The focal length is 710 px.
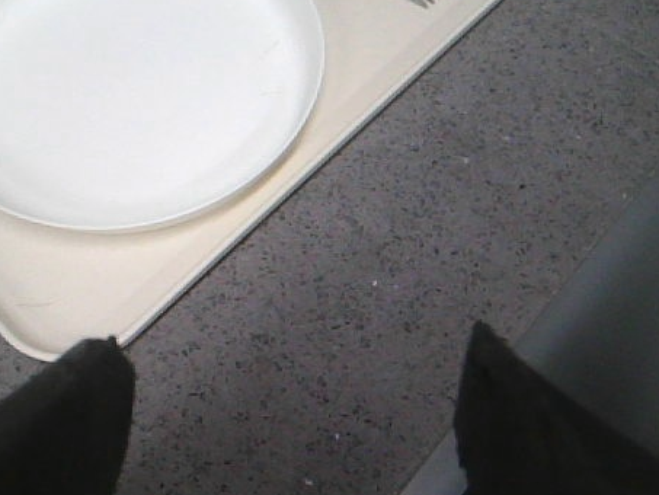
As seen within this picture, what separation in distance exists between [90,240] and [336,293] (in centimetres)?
10.8

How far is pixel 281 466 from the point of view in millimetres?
266

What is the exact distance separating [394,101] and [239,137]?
0.077 m

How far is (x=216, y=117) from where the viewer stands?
32.9 cm

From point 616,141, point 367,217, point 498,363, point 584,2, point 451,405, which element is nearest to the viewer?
point 498,363

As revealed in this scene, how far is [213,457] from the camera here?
0.875 ft

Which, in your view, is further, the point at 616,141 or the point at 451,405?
the point at 616,141

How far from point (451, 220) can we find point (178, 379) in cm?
13.4

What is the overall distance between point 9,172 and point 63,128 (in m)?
0.032

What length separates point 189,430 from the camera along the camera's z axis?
271 millimetres

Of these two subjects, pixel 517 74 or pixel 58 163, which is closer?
pixel 58 163

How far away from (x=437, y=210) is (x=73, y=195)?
160mm

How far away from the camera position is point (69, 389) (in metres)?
0.093

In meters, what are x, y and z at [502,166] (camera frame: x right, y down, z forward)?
(0.078, -0.037, 0.327)

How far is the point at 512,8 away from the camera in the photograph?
36.9cm

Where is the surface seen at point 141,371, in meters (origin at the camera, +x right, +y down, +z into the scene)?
(-0.074, 0.049, 0.280)

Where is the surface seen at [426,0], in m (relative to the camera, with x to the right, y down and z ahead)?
(0.050, -0.127, 0.367)

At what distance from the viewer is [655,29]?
36.5 centimetres

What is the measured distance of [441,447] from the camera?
0.885 feet

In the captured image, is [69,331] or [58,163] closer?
[69,331]

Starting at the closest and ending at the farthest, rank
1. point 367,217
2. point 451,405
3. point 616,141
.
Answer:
point 451,405, point 367,217, point 616,141

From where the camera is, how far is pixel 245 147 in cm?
32.1

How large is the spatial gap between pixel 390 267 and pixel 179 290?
0.088 metres
